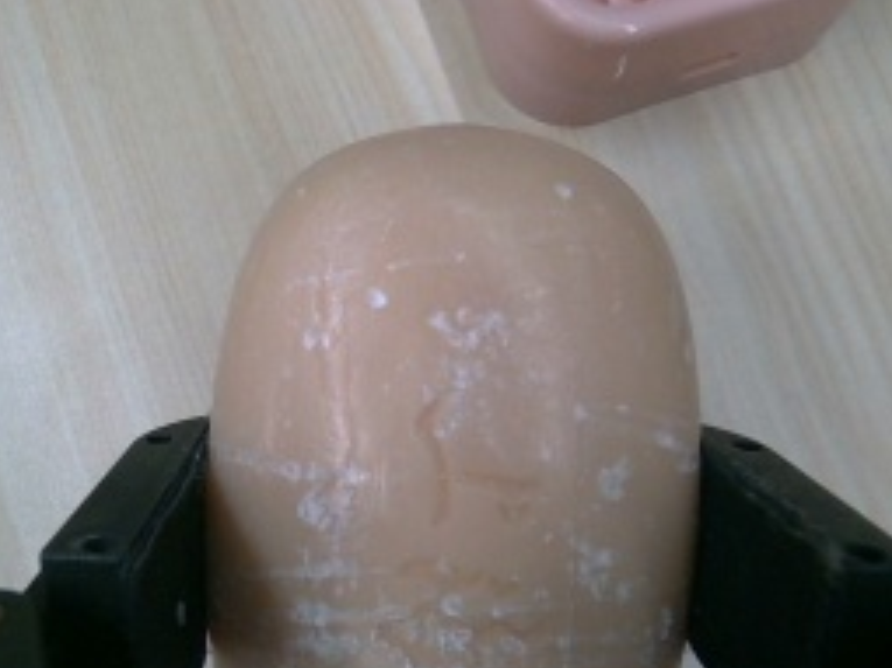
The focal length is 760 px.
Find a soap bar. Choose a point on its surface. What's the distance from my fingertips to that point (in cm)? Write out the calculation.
Where the fingertips would meet: at (426, 456), depth ≈ 11.2 cm
Soap bar: at (452, 452), depth ≈ 7.2 cm
Ahead = object depth − fingertip depth = 7.2 − 11.2 = -4.0 cm
Right of the fingertips ≈ -0.1 cm
Down from the fingertips ≈ -0.3 cm
Total distance = √(ahead² + right² + down²) = √((-4.0)² + (-0.1)² + (-0.3)²) = 4.0 cm
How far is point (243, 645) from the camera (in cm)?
8.0
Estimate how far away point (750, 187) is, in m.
0.178
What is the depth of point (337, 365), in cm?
7.3
